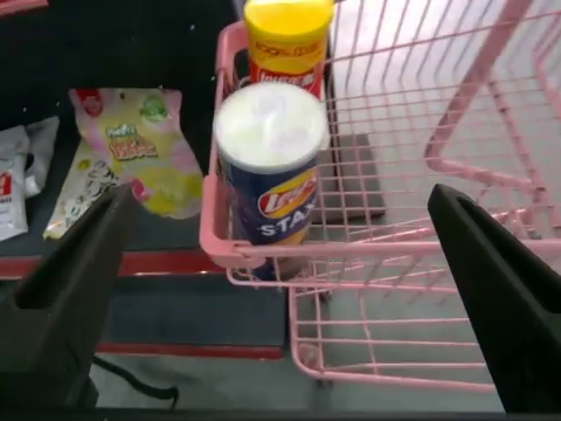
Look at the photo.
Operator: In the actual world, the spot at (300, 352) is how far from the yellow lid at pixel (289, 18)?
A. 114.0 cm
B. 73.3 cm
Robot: B
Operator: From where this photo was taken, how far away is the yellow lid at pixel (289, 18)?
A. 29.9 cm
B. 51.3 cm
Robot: A
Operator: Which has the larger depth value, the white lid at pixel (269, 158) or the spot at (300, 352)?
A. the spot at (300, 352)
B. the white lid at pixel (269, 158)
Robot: A
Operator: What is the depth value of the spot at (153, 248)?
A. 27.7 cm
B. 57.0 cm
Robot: B
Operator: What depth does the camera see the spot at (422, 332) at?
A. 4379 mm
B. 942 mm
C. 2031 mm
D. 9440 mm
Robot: B
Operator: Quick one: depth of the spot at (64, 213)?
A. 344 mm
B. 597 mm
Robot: B
